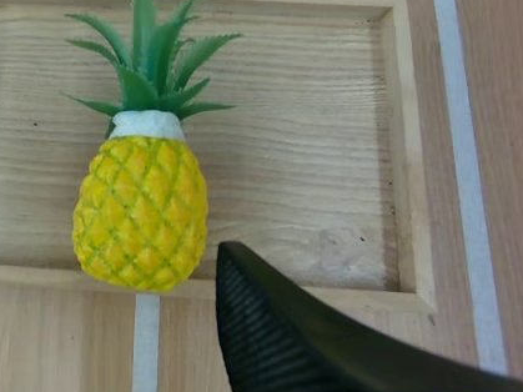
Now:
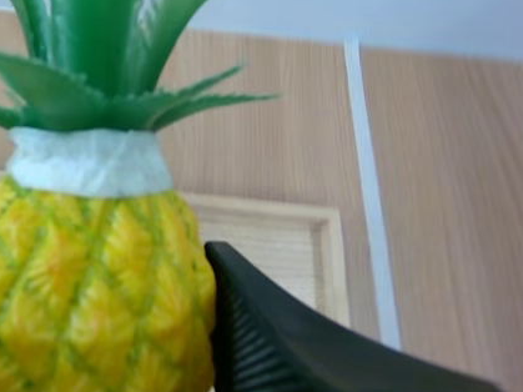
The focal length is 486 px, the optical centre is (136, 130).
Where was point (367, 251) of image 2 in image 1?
[433, 47]
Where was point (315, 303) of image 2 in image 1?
[371, 104]
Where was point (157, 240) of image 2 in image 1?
moved
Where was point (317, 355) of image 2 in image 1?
on the gripper
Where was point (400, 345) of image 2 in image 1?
[471, 146]
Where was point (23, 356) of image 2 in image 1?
moved
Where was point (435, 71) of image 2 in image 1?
out of view
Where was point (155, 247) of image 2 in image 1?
moved
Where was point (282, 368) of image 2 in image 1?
on the gripper
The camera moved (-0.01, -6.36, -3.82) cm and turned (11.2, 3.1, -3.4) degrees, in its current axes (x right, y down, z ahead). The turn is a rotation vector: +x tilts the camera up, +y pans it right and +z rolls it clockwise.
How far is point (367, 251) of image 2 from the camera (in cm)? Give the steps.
In image 1: (433, 47)
Lens distortion: small
Without the rotation = (433, 47) rotated by (-11.2, -3.1, 3.4) degrees = (397, 160)
Parallax in y = 160 - 251 = -91 px
Pixels from centre = 160 - 130 = 30 px
Depth = (focal length * move down - pixels from centre * move ahead) / parallax = (486 * (-6.36) - 30 * (-3.82)) / (-91) = (-3090.96 - (-114.6)) / (-91) = -2976.36 / (-91) = 32.7 cm
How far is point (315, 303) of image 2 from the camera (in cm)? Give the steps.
In image 1: (371, 104)
Lens distortion: small
Without the rotation = (371, 104) rotated by (-11.2, -3.1, 3.4) degrees = (340, 212)
Parallax in y = 212 - 303 = -91 px
Pixels from centre = 212 - 130 = 82 px
Depth = (focal length * move down - pixels from centre * move ahead) / parallax = (486 * (-6.36) - 82 * (-3.82)) / (-91) = (-3090.96 - (-313.24)) / (-91) = -2777.72 / (-91) = 30.5 cm
